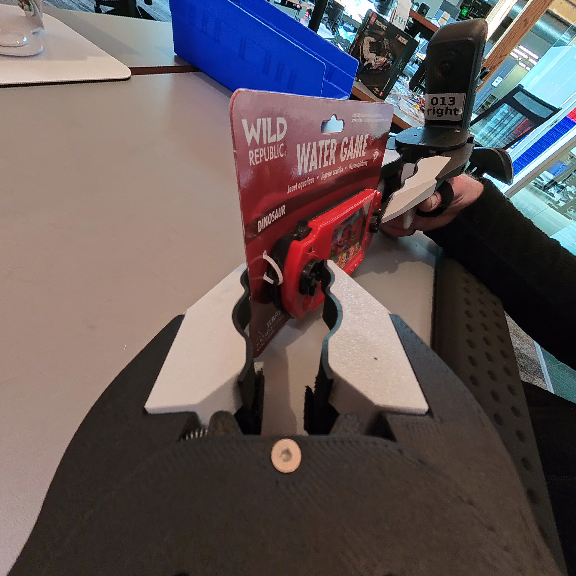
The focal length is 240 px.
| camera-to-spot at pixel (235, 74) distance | 40.7 cm. |
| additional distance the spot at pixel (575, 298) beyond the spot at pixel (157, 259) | 10.3 cm. |
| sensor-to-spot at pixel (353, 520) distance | 4.1 cm. |
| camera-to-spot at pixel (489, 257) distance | 32.0 cm. |
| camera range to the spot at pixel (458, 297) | 29.2 cm. |
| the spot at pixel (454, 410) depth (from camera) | 6.1 cm. |
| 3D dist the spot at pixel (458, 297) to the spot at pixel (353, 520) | 31.9 cm. |
